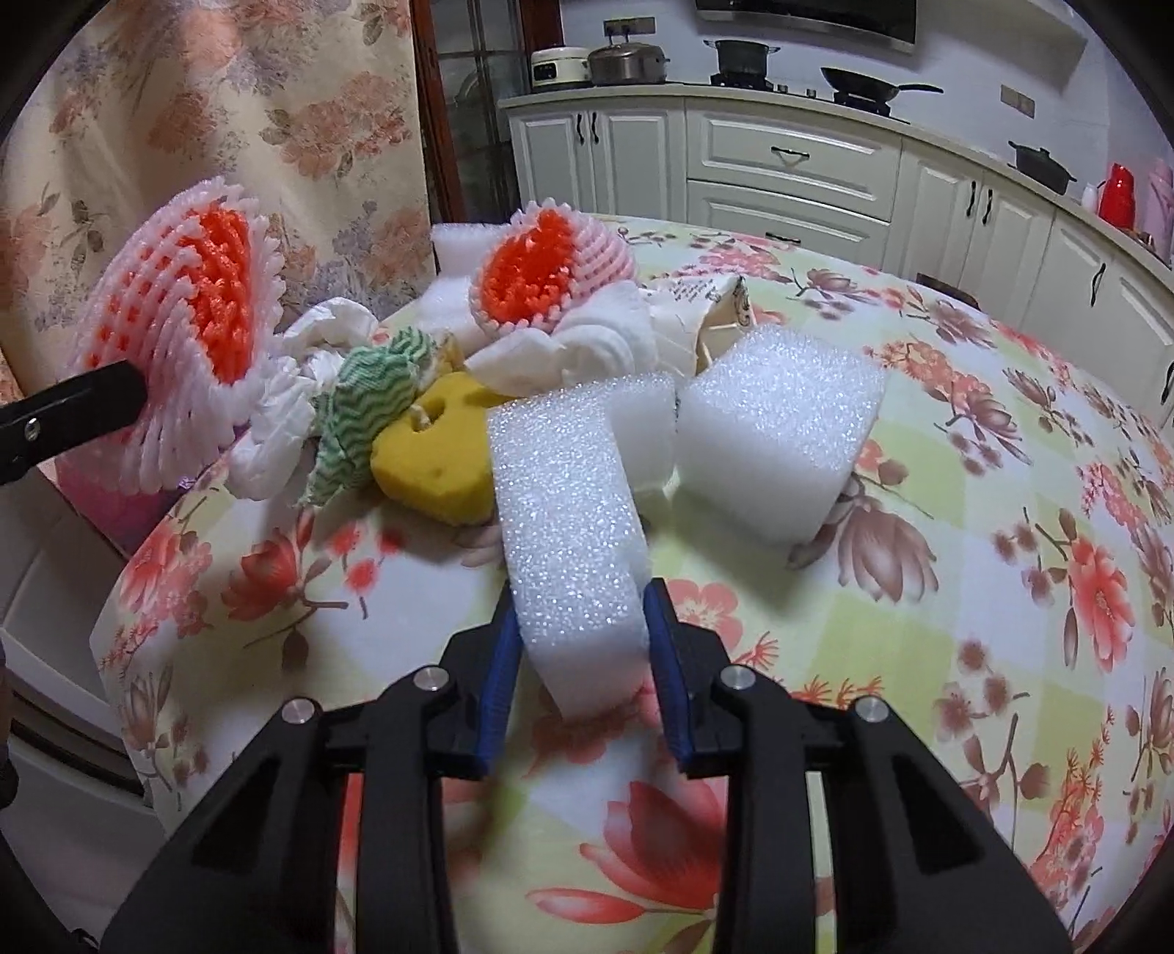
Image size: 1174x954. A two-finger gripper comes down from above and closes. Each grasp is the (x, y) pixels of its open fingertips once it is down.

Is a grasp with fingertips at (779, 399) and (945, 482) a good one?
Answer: No

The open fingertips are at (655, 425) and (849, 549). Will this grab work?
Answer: Yes

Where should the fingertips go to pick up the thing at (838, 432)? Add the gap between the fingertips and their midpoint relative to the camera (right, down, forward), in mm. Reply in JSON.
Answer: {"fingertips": [[655, 447], [870, 493]], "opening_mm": 85, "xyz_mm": [66, -5, 156]}

